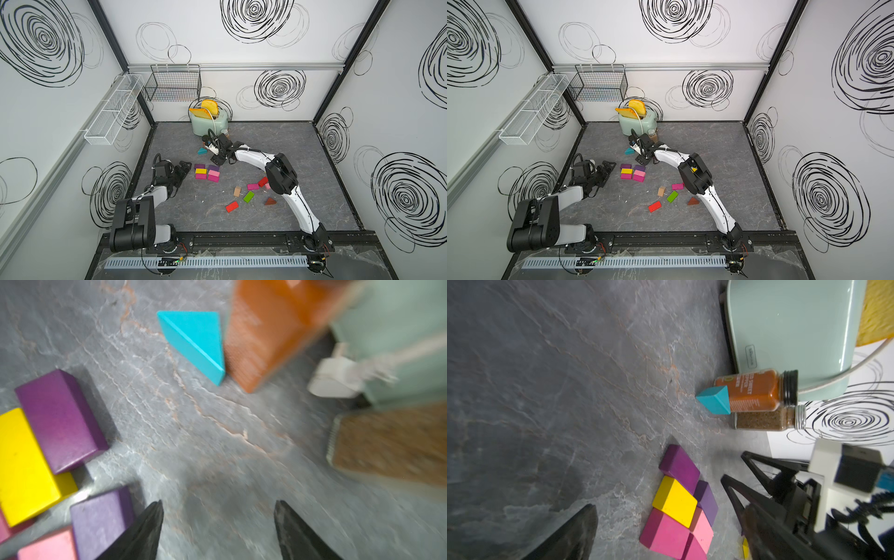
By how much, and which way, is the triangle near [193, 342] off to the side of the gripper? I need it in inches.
left 0.7

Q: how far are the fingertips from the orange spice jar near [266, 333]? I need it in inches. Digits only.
3.6

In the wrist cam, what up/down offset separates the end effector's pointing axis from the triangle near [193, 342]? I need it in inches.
up 3.3

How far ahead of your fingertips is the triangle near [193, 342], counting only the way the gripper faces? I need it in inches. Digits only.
2.0

